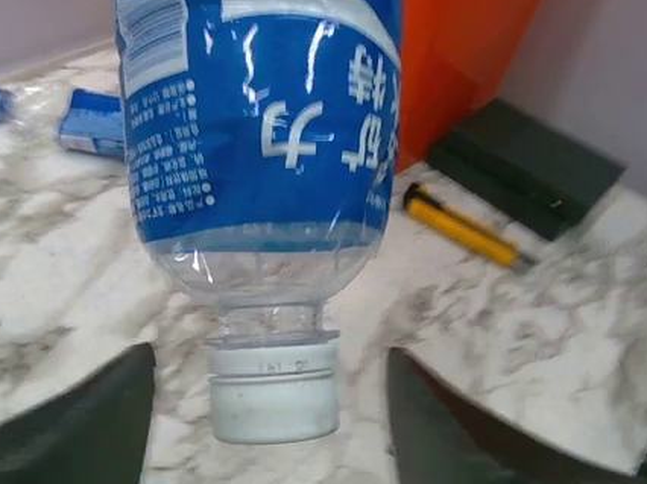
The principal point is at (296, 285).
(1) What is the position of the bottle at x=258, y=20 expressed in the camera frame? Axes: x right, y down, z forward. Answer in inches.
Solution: (-0.3, -1.9, 4.3)
